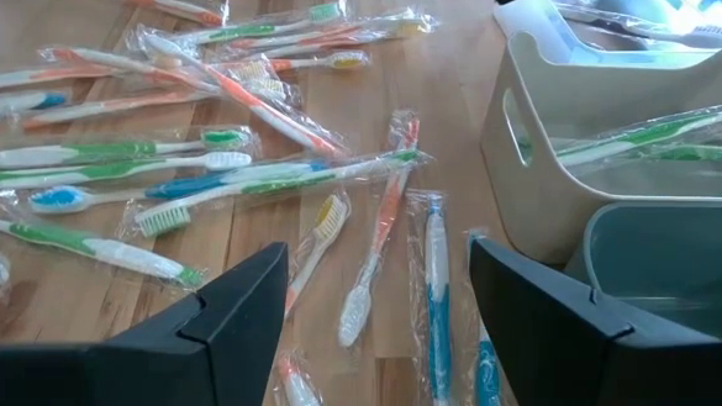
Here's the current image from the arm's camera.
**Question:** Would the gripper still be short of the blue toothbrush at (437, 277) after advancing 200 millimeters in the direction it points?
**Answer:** no

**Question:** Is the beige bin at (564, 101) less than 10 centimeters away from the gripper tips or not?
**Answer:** no

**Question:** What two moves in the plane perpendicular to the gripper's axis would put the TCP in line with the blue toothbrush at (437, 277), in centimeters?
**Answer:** right by 4.1 centimeters and down by 7.6 centimeters

